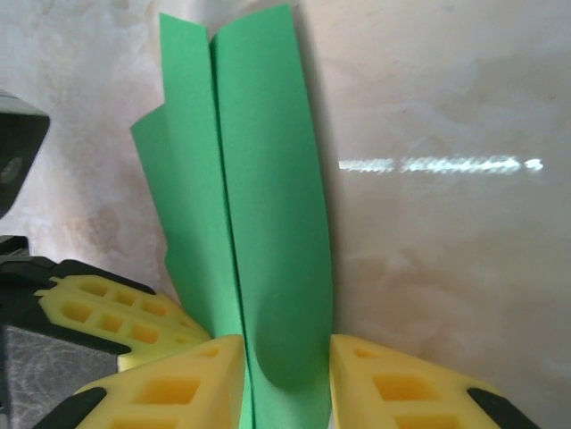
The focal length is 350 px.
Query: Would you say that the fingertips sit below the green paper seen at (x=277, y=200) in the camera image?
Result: yes
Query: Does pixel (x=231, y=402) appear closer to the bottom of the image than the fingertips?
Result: yes
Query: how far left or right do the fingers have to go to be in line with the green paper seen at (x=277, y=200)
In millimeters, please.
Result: left by 3
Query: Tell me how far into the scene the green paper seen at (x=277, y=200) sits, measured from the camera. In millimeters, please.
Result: 94
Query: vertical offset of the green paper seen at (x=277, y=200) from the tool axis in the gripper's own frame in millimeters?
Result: up by 36
